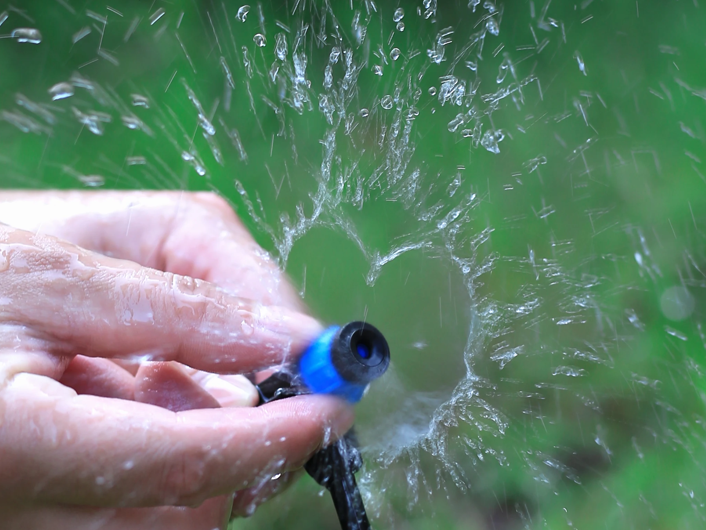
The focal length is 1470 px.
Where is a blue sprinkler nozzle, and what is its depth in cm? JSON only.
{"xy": [345, 361], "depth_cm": 30.4}
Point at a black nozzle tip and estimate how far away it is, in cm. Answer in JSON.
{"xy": [360, 353], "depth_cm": 30.6}
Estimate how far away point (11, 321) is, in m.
0.30
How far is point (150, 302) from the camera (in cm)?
29.9
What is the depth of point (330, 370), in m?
0.31
